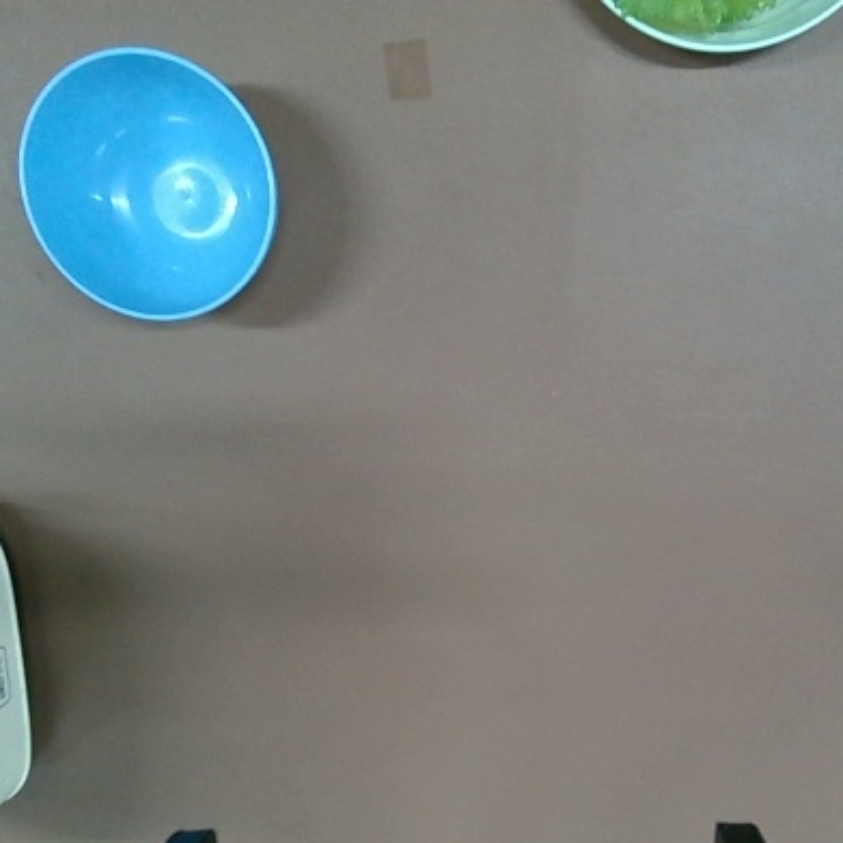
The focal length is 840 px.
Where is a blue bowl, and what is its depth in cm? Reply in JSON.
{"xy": [145, 167], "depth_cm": 48.8}
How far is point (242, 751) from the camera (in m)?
0.609
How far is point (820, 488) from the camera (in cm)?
54.2
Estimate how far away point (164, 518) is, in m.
0.558
